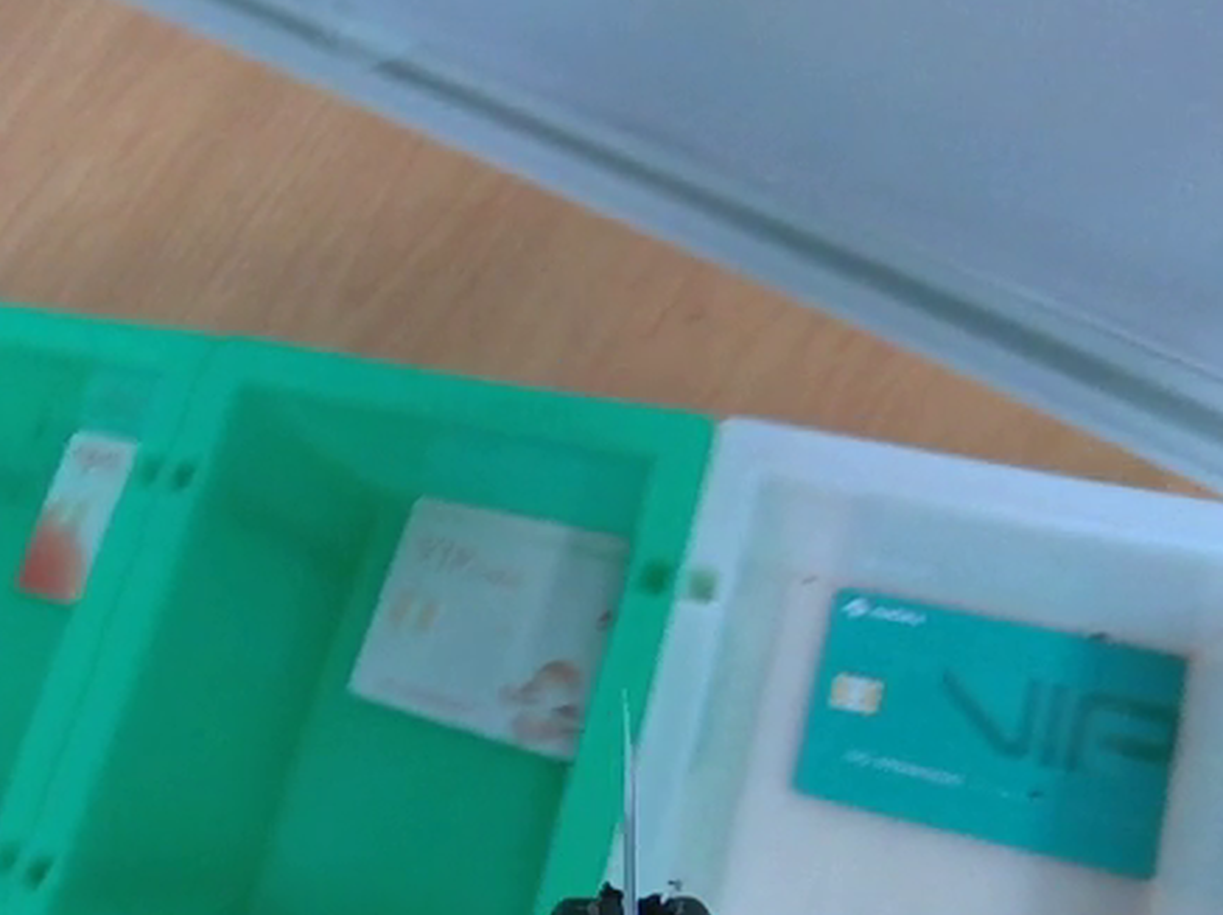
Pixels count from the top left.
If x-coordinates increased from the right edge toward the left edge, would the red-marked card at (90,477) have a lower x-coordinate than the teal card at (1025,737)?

no

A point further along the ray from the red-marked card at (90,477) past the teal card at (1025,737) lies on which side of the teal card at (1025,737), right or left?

right

